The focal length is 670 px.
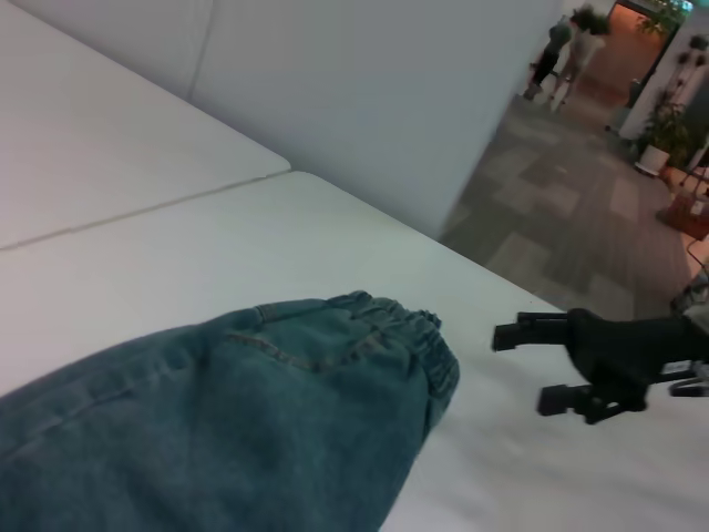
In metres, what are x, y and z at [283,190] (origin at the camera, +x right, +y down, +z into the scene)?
(-0.075, -0.093, 0.796)

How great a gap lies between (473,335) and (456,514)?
0.250 metres

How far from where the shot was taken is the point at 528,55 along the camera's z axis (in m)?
0.766

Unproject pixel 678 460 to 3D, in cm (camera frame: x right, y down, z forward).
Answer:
(28.9, 16.7, 59.5)

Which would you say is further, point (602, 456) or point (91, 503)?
point (602, 456)

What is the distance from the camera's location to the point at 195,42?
951 mm

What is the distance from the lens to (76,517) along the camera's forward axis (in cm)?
31.7

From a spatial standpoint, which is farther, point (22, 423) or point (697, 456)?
point (697, 456)

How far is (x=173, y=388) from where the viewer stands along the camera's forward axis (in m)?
0.406

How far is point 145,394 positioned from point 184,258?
0.198 m

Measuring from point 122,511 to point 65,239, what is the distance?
0.892ft

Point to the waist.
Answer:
(415,338)

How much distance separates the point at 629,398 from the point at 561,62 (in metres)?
6.081

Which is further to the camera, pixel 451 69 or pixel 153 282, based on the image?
pixel 451 69

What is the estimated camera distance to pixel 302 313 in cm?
52.2

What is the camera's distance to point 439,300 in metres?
0.695

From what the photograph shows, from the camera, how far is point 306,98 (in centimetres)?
90.0

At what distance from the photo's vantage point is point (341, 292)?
2.063 feet
